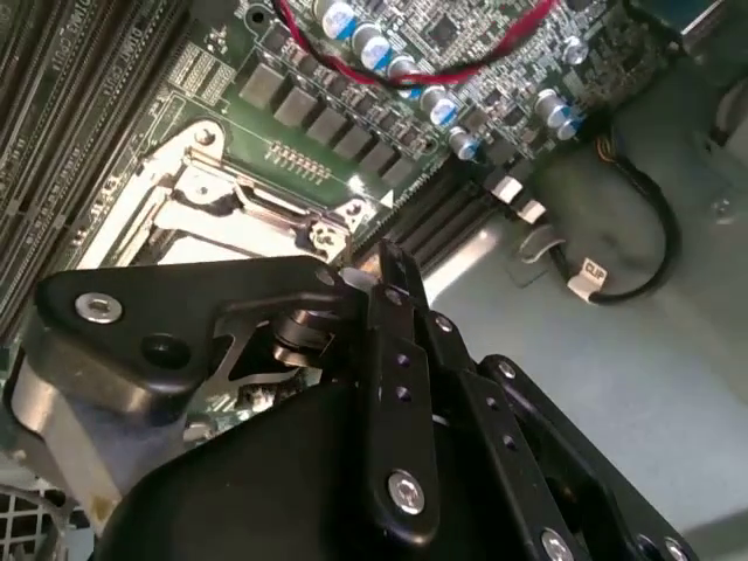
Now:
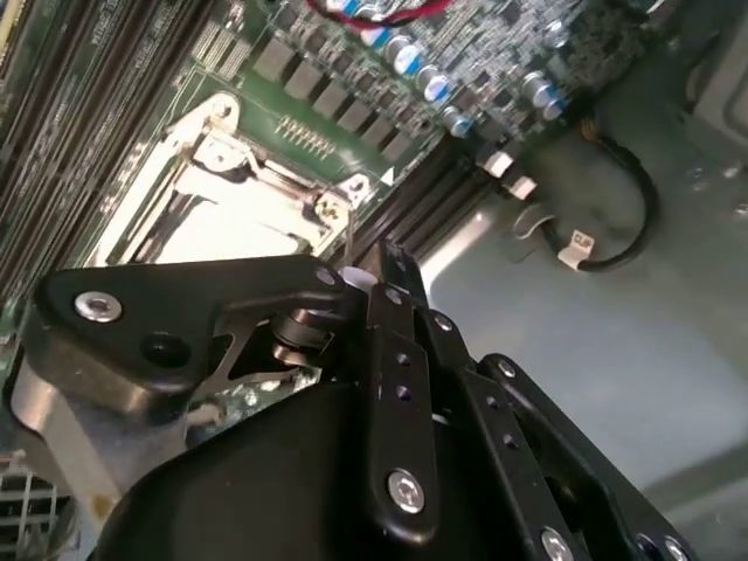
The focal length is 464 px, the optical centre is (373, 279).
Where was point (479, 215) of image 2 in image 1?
[484, 233]
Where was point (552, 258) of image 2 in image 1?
[561, 285]
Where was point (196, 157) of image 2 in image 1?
[177, 188]
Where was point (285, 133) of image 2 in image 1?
[276, 159]
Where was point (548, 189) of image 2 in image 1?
[558, 211]
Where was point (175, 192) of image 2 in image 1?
[155, 226]
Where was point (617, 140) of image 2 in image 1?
[635, 163]
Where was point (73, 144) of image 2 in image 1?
[36, 179]
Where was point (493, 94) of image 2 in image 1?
[504, 112]
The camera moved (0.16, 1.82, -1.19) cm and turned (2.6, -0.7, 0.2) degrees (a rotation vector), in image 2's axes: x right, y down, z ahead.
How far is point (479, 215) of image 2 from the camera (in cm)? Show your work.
Same point in image 1: (484, 233)
Lens distortion: small
With the camera's turn undone = (484, 233) rotated by (-2.6, 0.7, -0.2) degrees = (489, 254)
Disparity in y = 254 - 215 = 39 px
Pixels from centre = 254 - 279 = -25 px
Depth = (focal length × move down - pixels from centre × move ahead) / disparity = (464 × 1.82 - (-25) × (-1.19)) / 39 = (844.48 - 29.75) / 39 = 814.73 / 39 = 20.9 cm
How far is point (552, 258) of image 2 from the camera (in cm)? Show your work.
Same point in image 1: (561, 285)
Lens distortion: small
With the camera's turn undone = (561, 285) rotated by (-2.6, 0.7, -0.2) degrees = (568, 305)
Disparity in y = 305 - 258 = 47 px
Pixels from centre = 305 - 279 = 26 px
Depth = (focal length × move down - pixels from centre × move ahead) / disparity = (464 × 1.82 - 26 × (-1.19)) / 47 = (844.48 - (-30.94)) / 47 = 875.42 / 47 = 18.6 cm
